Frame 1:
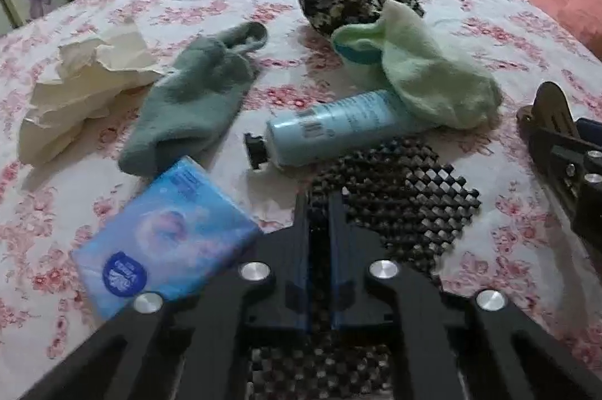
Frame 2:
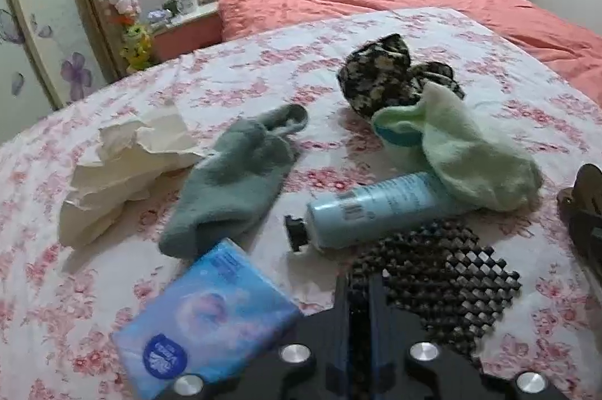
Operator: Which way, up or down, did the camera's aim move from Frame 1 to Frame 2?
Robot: up
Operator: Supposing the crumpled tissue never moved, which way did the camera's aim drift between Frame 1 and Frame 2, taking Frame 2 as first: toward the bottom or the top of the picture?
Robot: the bottom
